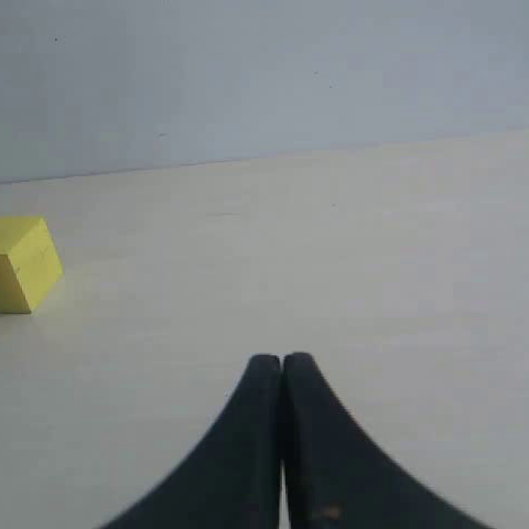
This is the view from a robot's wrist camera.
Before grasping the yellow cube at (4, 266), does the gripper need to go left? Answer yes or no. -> yes
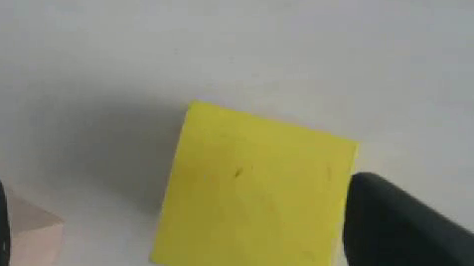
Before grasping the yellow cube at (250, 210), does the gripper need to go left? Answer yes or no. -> no
